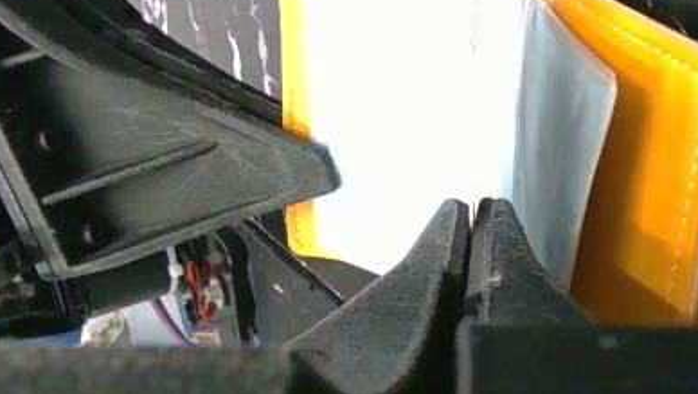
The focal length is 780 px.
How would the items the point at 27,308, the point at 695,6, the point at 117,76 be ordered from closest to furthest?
the point at 695,6, the point at 117,76, the point at 27,308

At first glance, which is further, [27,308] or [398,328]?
[27,308]

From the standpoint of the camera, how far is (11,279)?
9.39 inches

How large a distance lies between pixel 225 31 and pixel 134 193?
0.137m

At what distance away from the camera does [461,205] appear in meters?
0.140

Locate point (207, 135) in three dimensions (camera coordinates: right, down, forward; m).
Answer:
(-0.038, -0.018, 0.230)

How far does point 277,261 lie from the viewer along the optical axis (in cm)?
38.3

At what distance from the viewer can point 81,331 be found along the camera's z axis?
1.544 ft

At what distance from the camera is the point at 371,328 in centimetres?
8.8

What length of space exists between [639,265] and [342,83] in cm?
11.4

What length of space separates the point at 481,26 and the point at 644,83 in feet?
0.210

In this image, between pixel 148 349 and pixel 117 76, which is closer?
pixel 148 349

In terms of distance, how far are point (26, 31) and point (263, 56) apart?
116 mm

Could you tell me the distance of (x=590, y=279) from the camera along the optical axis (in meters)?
0.131

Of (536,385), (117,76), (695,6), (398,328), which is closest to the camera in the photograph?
(536,385)

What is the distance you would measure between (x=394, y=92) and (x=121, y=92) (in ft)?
0.260

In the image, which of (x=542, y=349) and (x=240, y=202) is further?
(x=240, y=202)

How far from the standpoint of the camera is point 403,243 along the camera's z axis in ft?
0.723

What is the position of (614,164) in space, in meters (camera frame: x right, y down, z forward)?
(0.043, -0.005, 0.122)

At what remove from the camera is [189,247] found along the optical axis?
0.479m

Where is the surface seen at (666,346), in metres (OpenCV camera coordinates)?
(0.014, 0.007, 0.032)

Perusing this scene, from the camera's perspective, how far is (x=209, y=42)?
38.1cm

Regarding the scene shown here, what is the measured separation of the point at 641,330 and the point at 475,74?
14.9cm
